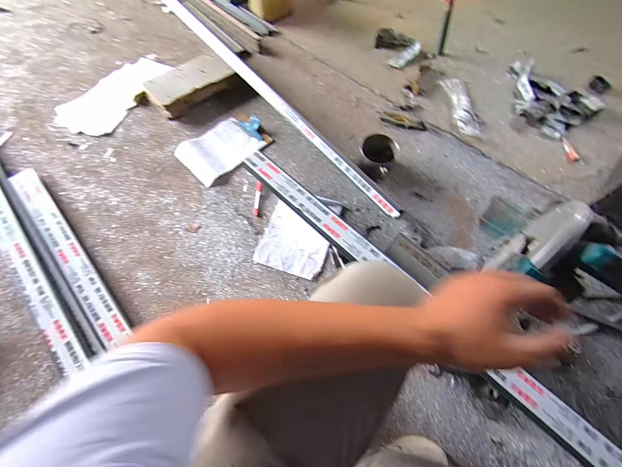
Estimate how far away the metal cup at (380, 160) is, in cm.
99.9
